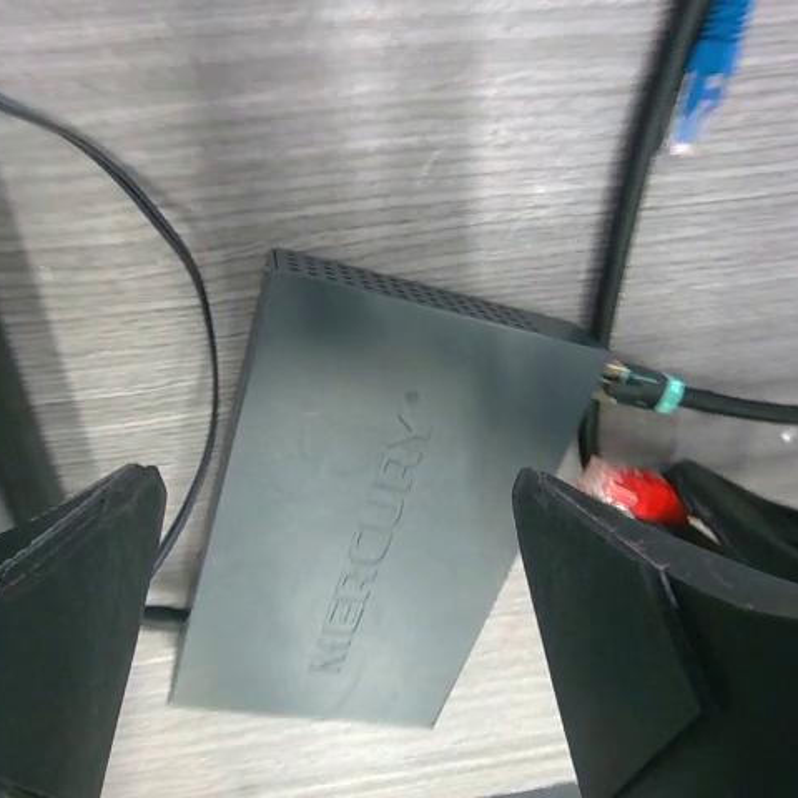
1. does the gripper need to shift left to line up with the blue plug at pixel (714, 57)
No.
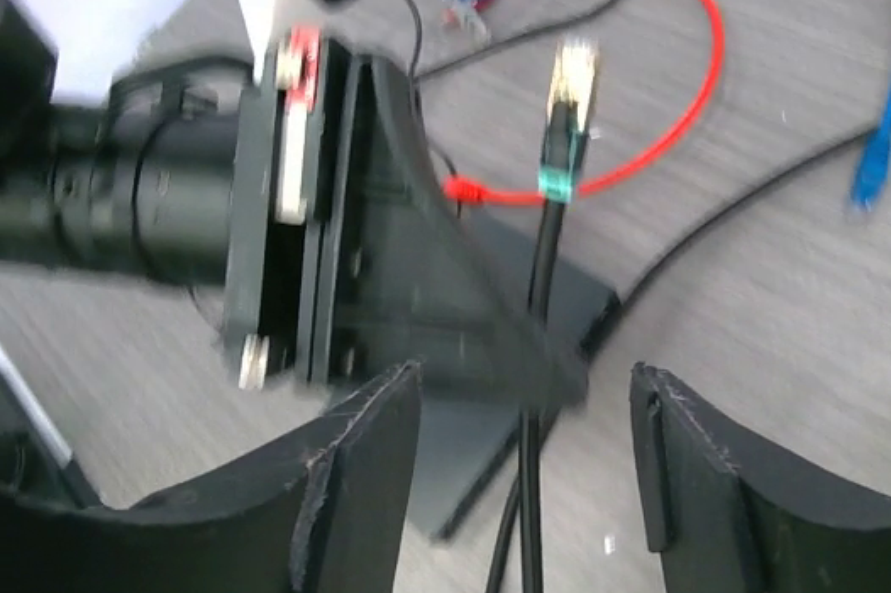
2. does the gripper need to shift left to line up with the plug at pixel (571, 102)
No.
